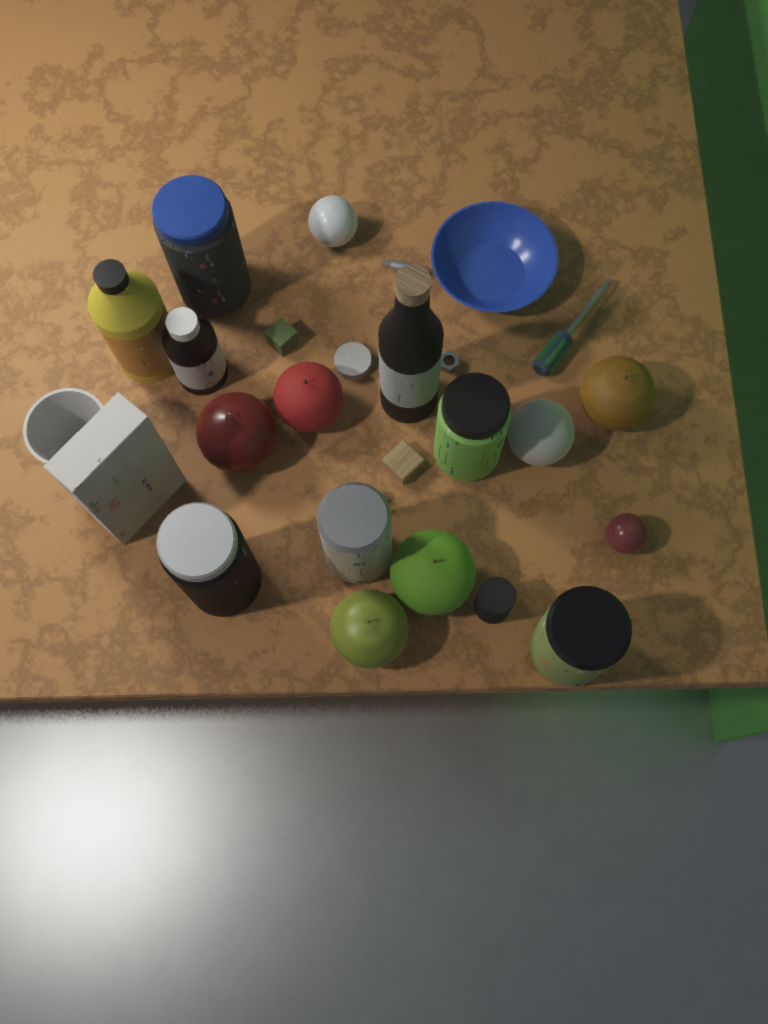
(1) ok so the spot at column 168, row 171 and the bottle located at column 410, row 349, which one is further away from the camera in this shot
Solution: the spot at column 168, row 171
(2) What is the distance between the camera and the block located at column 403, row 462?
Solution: 97.8cm
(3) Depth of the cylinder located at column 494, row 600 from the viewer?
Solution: 90.0cm
